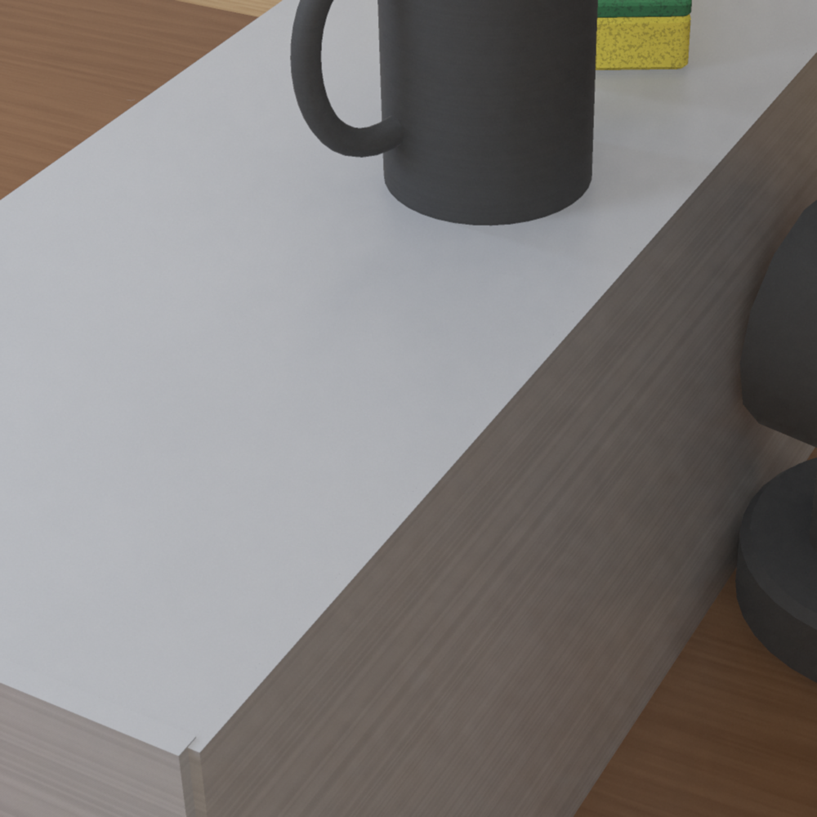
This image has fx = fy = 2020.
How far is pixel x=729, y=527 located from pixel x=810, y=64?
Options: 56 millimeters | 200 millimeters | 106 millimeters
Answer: 200 millimeters
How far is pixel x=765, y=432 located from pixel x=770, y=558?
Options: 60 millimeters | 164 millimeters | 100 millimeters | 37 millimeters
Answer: 60 millimeters
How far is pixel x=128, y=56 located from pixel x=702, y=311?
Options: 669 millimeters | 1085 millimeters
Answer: 669 millimeters
